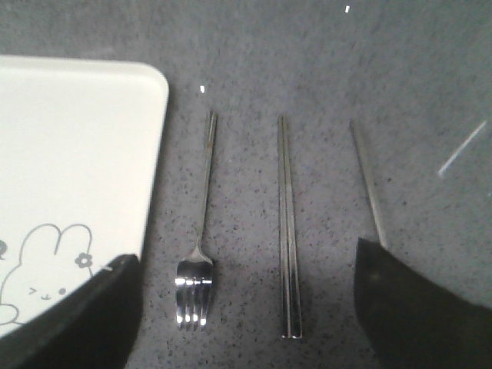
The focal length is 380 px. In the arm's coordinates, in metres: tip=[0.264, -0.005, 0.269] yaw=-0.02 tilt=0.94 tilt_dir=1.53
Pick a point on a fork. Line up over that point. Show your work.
Fork: at (195, 268)
Where the gripper would land: (250, 356)
Error right in the image ≈ -0.037 m
Error up in the image ≈ 0.054 m
Image right, in the arm's axes = (cos(yaw), sin(yaw)) = (cos(-0.02), sin(-0.02)) = (1.000, -0.020)
Image up, in the arm's axes = (-sin(yaw), cos(yaw)) = (0.020, 1.000)
Move = error right * image right + error up * image up = -0.037 * (1.000, -0.020) + 0.054 * (0.020, 1.000) = (-0.036, 0.055) m
Target = tip + move = (0.264, -0.005) + (-0.036, 0.055) = (0.228, 0.050) m
Distance to move = sqrt((-0.036)^2 + 0.055^2) = 0.066 m
Already lined up (within 0.02 m)? 0.066 >= 0.02, so no
